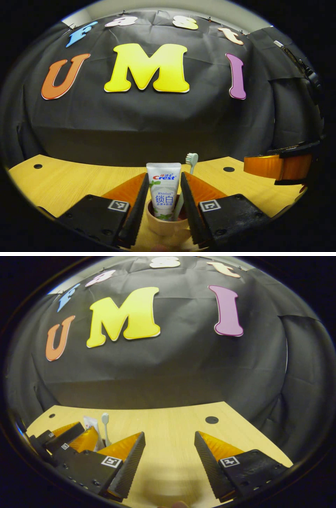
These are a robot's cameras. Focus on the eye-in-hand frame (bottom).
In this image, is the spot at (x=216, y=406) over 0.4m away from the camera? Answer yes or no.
Yes
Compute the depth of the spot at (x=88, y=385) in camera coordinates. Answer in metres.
Approximately 0.471m
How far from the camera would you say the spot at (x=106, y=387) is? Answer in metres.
Approximately 0.481m
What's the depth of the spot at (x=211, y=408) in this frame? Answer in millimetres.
Approximately 501mm
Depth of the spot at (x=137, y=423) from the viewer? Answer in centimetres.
Approximately 40.7cm
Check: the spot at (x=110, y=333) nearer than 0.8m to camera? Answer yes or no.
Yes
